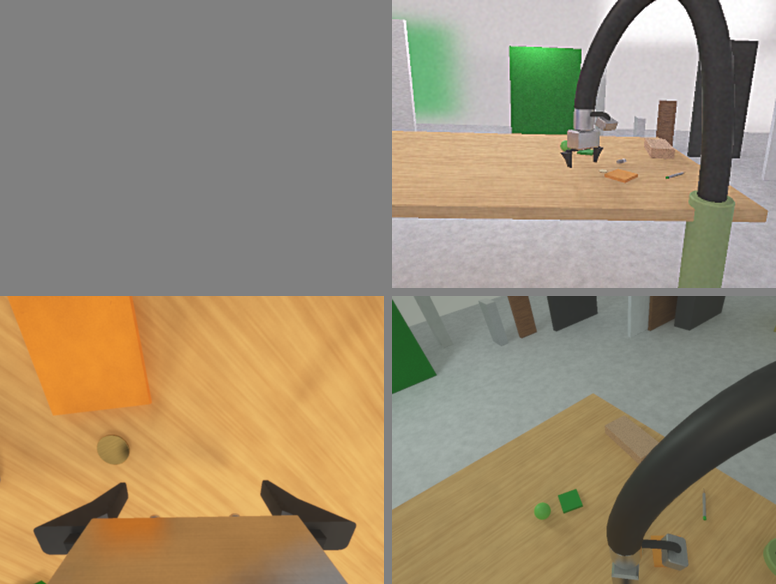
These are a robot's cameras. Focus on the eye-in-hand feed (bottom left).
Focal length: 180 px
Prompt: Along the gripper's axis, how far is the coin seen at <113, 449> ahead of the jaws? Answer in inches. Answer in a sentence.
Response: The approach-axis offset between the TCP and the coin seen at <113, 449> is 0.9 in.

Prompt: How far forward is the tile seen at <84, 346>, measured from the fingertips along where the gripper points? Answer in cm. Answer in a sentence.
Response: Along where the gripper points, the separation between its tips and the tile seen at <84, 346> is 1.9 cm.

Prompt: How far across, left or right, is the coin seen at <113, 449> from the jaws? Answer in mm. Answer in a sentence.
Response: The side offset from the fingertips to the coin seen at <113, 449> works out to 62 mm to the left.

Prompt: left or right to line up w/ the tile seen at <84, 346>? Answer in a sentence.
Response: To bring the tool in line with the tile seen at <84, 346>, nudge it left.

